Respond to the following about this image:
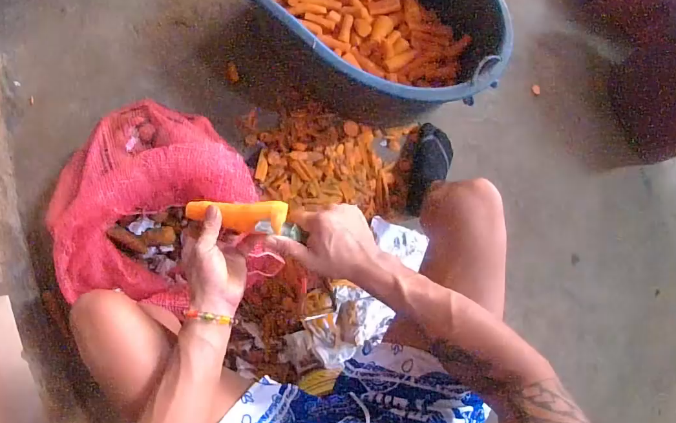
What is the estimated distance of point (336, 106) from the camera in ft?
3.276

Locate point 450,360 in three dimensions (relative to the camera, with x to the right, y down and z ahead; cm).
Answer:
(13.8, 16.8, 42.8)

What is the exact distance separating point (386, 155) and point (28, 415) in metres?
1.012

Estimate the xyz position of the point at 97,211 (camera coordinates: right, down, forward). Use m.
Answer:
(-0.450, -0.004, 0.648)

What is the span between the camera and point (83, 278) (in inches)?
24.90

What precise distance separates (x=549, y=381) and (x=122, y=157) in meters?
0.785

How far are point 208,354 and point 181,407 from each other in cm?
7.0

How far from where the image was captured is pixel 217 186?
2.209 feet

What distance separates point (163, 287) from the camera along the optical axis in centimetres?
73.7

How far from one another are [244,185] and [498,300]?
0.467m

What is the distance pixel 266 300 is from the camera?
2.718ft

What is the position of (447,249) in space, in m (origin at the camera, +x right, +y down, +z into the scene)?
(0.148, 0.049, 0.513)

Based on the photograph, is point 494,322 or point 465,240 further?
point 465,240

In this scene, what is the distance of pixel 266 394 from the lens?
20.40 inches

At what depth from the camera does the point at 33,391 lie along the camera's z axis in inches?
21.55

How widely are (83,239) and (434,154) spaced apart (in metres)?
0.833

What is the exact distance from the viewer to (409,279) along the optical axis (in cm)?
48.0

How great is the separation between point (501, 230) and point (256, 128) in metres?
0.658

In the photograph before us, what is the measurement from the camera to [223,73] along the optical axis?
0.998 metres
